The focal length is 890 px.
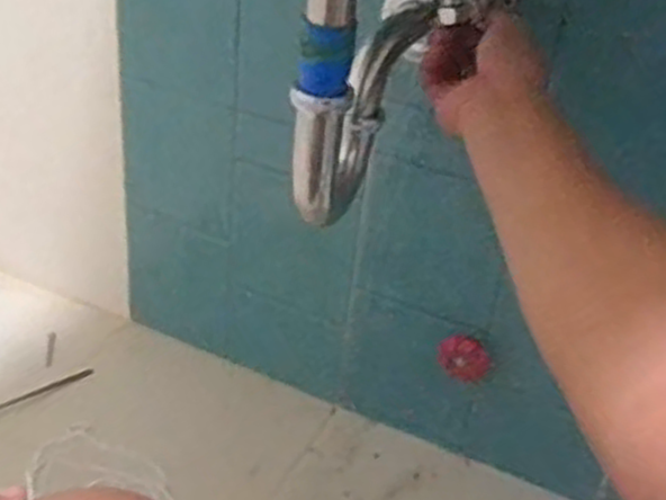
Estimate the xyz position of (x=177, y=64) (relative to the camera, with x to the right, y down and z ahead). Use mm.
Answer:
(-165, -196, 942)

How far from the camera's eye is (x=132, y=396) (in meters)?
1.046

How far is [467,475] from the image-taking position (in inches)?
38.41

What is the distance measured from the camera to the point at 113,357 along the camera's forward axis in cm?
109.2

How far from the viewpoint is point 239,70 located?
91.6cm

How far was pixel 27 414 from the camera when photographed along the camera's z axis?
99.5 centimetres

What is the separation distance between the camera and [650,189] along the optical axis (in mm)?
777

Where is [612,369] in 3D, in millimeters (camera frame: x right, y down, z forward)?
(130, 56, 418)

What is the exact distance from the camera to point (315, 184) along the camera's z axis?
0.628 m

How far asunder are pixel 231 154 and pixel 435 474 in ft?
1.355

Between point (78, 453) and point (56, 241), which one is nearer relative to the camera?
point (78, 453)

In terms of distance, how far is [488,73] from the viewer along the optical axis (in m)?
0.607

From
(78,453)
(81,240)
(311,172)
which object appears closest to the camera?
(311,172)

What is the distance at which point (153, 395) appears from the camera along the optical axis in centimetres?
105.3

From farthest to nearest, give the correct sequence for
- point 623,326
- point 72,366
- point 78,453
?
point 72,366 → point 78,453 → point 623,326

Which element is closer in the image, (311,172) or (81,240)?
(311,172)

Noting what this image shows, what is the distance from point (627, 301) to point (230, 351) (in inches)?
29.16

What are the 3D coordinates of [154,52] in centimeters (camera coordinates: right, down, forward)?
(-18.9, -21.0, 94.6)

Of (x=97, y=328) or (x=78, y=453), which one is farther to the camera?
(x=97, y=328)

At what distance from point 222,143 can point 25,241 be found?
0.419 m

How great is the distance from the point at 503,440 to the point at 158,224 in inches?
18.48

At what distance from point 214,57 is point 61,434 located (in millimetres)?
442

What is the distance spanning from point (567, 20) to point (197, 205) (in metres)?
0.472
